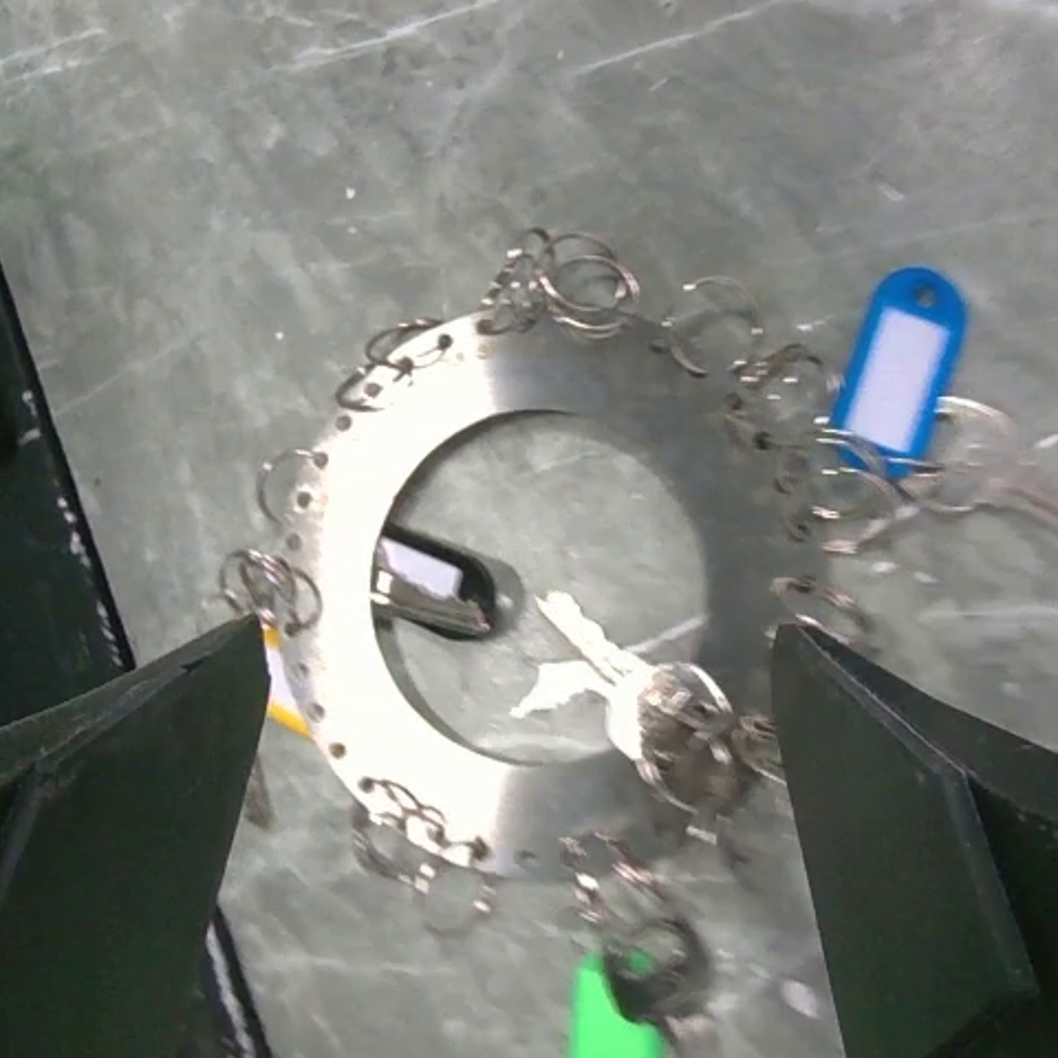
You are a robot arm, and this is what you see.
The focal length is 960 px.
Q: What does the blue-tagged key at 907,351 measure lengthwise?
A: 4.1 cm
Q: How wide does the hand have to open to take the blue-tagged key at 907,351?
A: 2.2 cm
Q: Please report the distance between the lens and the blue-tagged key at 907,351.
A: 21.2 cm
